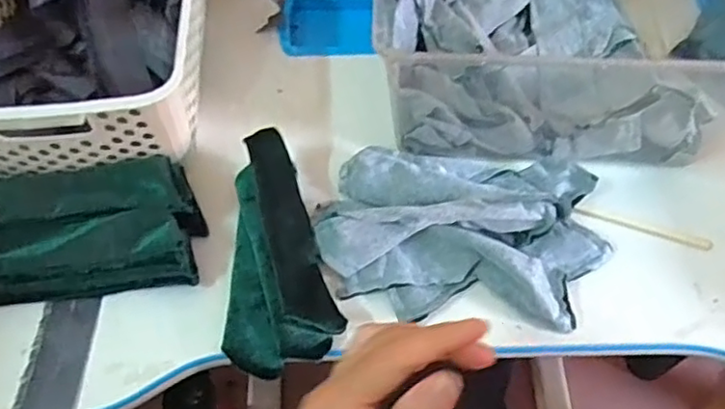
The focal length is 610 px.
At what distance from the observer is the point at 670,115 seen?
457 millimetres

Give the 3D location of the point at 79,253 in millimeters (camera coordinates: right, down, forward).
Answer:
(-209, 36, 450)

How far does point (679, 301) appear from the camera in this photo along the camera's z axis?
463 millimetres

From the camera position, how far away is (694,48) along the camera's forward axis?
1.992 ft

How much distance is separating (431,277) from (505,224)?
0.225ft

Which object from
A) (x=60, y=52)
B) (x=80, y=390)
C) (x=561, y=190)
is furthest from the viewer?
(x=60, y=52)

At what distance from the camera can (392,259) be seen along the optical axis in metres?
0.466

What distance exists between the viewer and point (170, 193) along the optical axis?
46.5cm

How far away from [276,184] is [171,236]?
0.087 m

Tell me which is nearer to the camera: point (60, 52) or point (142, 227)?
point (142, 227)

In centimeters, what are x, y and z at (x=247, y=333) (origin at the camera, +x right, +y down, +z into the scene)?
(-8.1, 9.1, 43.1)

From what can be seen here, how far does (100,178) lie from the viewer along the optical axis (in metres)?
0.479

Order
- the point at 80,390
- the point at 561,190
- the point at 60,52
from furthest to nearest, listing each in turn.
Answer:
the point at 60,52 → the point at 561,190 → the point at 80,390

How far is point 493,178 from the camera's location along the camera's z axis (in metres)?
0.501

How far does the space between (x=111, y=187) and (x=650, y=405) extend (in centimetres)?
91.7

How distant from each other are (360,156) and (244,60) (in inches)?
7.07

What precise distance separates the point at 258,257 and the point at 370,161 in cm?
12.4

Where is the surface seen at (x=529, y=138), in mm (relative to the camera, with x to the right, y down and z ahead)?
(135, -53, 493)

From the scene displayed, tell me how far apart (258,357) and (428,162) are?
0.671ft

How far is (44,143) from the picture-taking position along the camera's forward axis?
0.463 meters

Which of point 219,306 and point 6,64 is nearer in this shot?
point 219,306

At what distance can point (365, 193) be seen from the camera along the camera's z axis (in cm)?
50.1

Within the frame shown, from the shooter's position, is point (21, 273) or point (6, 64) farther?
point (6, 64)
